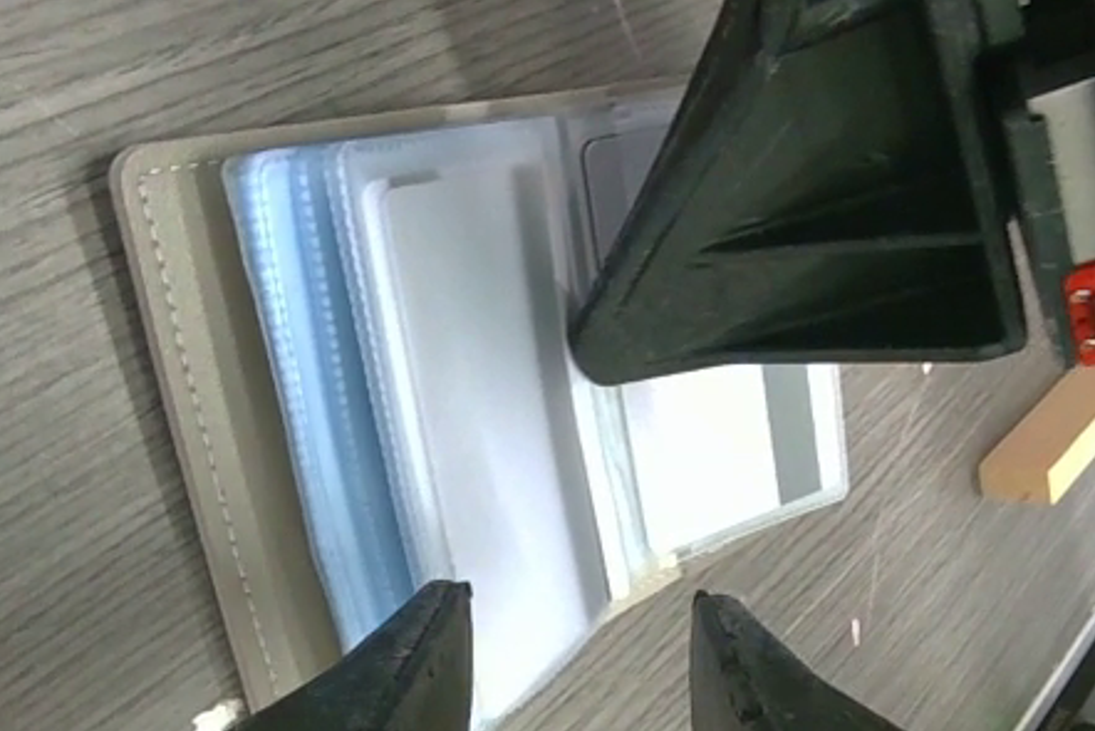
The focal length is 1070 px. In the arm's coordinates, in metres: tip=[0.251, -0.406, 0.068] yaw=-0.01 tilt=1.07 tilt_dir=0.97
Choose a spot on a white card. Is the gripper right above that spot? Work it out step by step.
White card: at (462, 375)
Where the gripper would land: (374, 572)
Offset right in the image ≈ 0.008 m
Offset up in the image ≈ 0.033 m
Image right, in the arm's axes = (cos(yaw), sin(yaw)) = (cos(-0.01), sin(-0.01)) = (1.000, -0.010)
Image up, in the arm's axes = (-sin(yaw), cos(yaw)) = (0.010, 1.000)
Move = offset right * image right + offset up * image up = 0.008 * (1.000, -0.010) + 0.033 * (0.010, 1.000) = (0.008, 0.033) m
Target = tip + move = (0.251, -0.406) + (0.008, 0.033) = (0.259, -0.373) m
Length of the move = sqrt(0.008^2 + 0.033^2) = 0.034 m
Lined up (within 0.02 m)? 0.034 >= 0.02, so no
